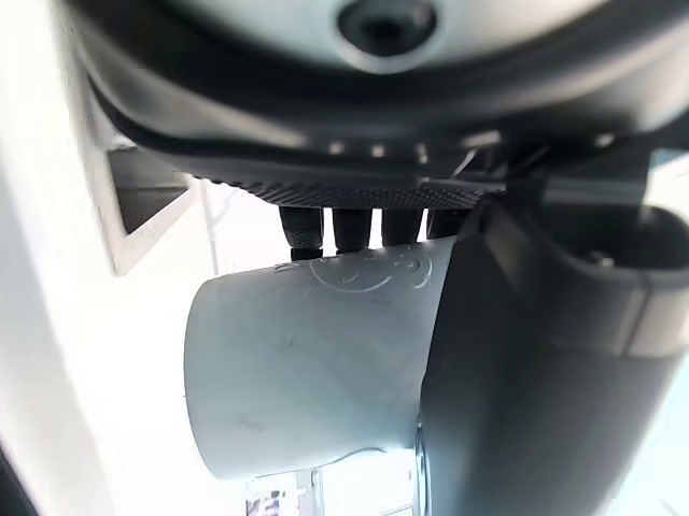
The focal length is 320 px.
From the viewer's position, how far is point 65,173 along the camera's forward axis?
6.60 inches

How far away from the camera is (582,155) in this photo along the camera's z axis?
0.163 ft

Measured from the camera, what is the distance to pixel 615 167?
0.156 ft

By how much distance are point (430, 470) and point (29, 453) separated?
211 millimetres

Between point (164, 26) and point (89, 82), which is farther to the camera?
point (89, 82)

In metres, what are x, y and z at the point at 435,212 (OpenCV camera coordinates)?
(0.029, -0.023, 0.121)

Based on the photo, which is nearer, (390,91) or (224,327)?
(390,91)

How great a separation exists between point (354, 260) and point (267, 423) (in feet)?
0.179

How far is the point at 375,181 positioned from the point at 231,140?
0.085ft

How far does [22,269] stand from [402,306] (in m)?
0.161

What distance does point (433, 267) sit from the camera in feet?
0.325

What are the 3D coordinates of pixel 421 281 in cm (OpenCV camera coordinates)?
(1.9, 0.2, 9.6)

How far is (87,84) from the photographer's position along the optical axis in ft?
0.619

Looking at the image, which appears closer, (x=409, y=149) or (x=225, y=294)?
(x=409, y=149)

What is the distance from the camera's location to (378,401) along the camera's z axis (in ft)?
0.291

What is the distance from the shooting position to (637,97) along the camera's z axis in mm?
44

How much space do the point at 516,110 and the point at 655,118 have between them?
0.020 meters

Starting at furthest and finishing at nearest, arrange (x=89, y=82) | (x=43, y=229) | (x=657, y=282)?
1. (x=89, y=82)
2. (x=43, y=229)
3. (x=657, y=282)

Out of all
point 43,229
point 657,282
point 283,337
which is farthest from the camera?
point 43,229

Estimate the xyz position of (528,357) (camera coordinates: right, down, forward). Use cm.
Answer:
(2.5, 1.2, 4.8)

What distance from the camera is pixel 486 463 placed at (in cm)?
5.8

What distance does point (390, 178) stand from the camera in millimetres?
60
